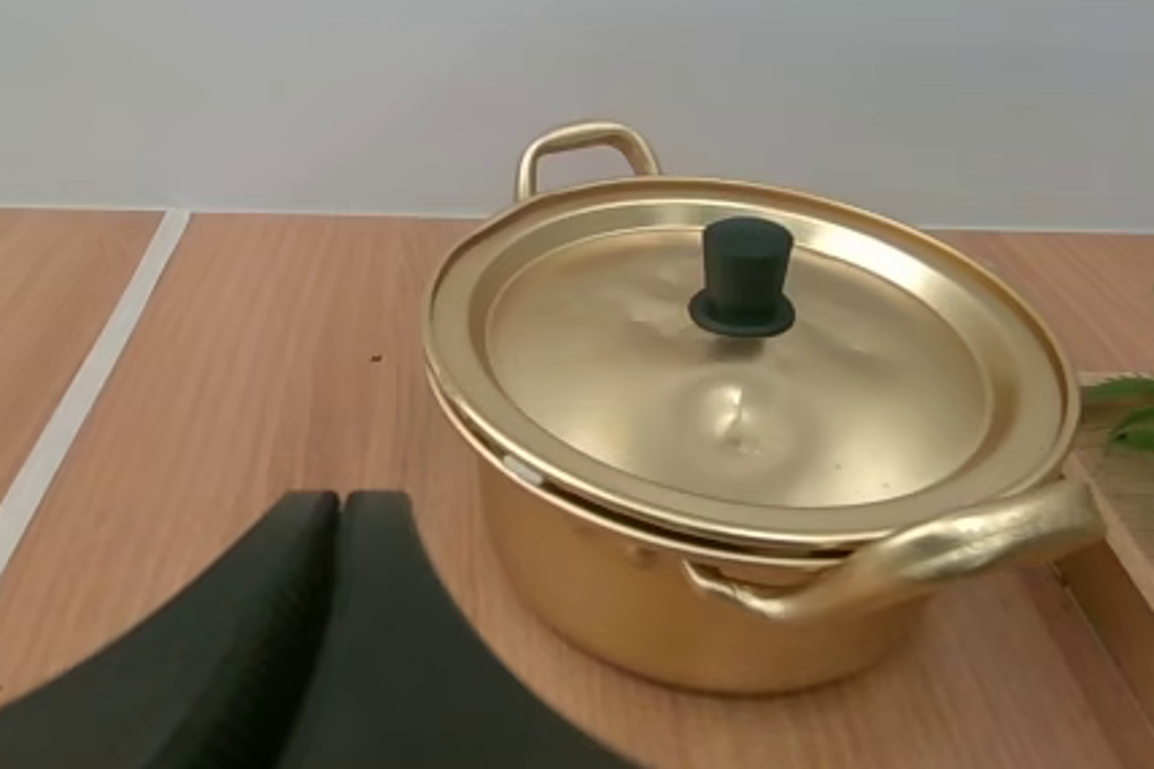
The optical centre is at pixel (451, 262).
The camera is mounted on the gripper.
Q1. pos of the black knob relative to cam, x right, y down, z forward, in cm
A1. (7.6, 1.1, 27.5)

Q2. Locate the gold lid in 3D relative to the camera. Output x, y, z in cm, where the axes are x right, y down, z forward.
A2. (11.6, 3.4, 26.2)

